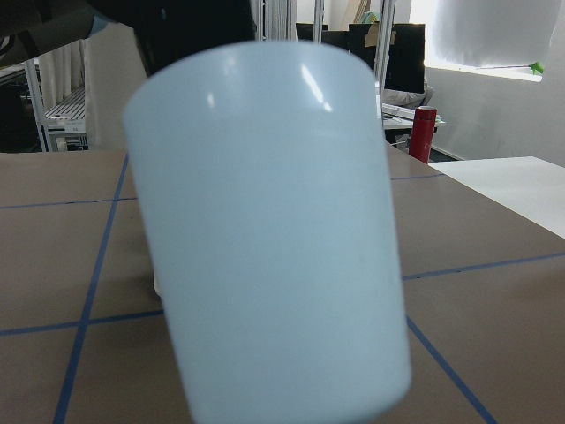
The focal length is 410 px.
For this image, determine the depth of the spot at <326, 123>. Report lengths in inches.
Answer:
4.7 inches
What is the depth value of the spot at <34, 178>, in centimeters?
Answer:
96.5 centimeters
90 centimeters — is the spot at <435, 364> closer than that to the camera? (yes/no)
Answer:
yes
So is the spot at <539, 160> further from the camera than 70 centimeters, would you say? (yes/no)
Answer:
yes
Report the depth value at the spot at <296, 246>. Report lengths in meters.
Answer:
0.113 meters
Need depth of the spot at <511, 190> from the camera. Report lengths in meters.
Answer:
1.238 meters
